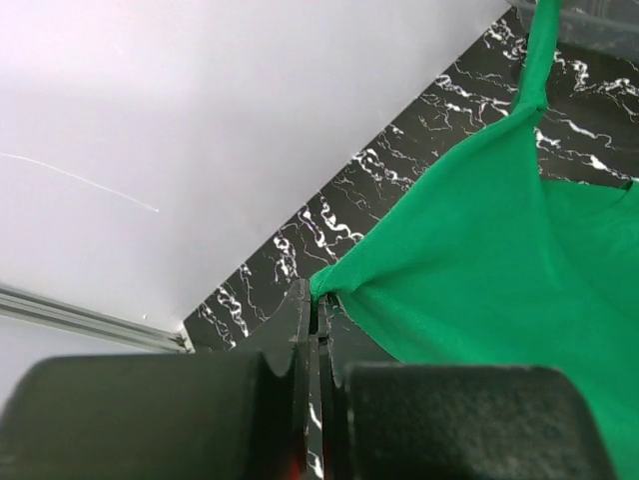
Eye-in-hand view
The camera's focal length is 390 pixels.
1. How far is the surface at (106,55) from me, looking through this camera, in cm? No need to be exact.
46 centimetres.
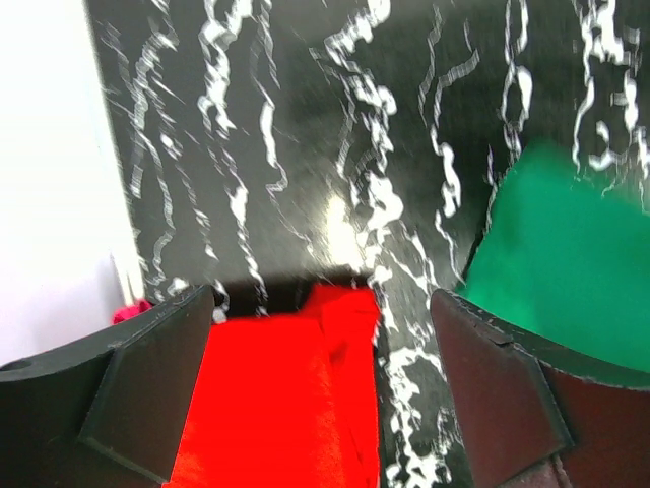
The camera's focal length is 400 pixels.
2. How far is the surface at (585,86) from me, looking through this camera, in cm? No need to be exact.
28 centimetres.
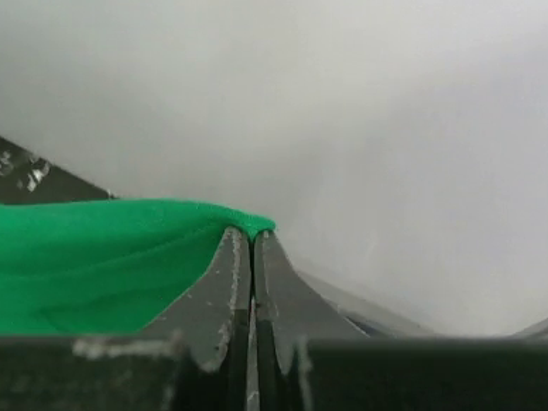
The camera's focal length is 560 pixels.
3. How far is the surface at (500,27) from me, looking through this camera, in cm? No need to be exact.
37 centimetres.
